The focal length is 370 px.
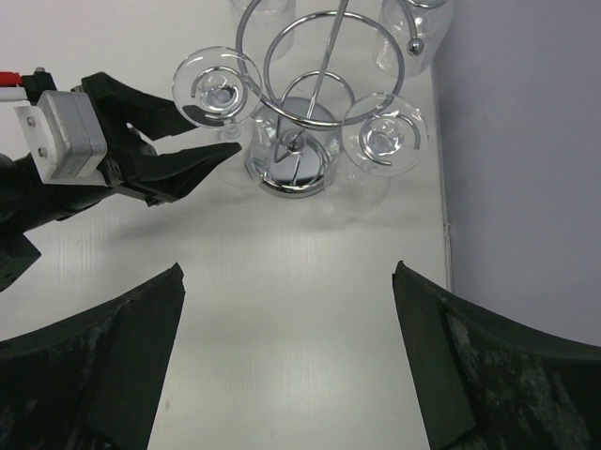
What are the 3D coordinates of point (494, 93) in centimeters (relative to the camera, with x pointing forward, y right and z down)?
(47.0, 24.6, -17.2)

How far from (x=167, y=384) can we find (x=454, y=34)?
26.04 inches

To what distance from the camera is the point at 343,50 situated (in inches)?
22.34

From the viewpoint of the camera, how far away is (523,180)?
414 mm

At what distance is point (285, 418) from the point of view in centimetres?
48.9

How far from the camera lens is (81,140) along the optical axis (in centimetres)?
21.8

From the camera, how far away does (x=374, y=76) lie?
0.57m

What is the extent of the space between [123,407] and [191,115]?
239mm

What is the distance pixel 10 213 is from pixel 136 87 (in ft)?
1.07

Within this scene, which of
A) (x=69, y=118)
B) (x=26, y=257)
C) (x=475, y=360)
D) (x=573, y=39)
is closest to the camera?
(x=475, y=360)

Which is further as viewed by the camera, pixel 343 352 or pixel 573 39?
pixel 343 352

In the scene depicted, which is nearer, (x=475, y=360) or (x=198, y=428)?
(x=475, y=360)

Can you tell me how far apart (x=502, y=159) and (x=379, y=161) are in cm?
24.4

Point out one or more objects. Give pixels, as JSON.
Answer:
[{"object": "wine glass rack", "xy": [292, 174]}]

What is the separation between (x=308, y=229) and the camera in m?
0.53

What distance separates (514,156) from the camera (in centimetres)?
43.2

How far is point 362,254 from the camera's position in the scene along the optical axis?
0.53 meters

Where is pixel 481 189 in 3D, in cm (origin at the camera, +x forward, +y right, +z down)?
(49.7, 24.2, -5.0)
